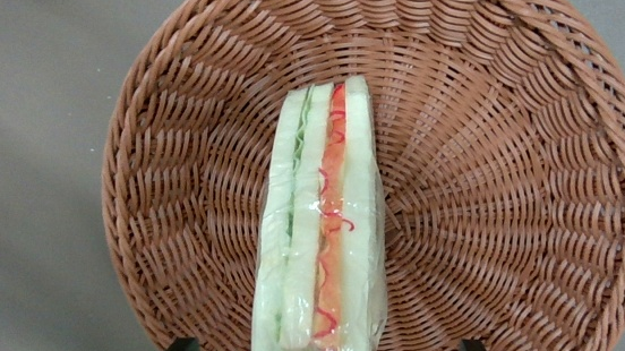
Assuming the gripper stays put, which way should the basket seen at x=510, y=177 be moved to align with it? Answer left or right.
left
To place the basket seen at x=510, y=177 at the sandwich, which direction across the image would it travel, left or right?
left
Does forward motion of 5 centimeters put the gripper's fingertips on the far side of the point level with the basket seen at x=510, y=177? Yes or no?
no
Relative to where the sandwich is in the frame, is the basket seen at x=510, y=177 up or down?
up
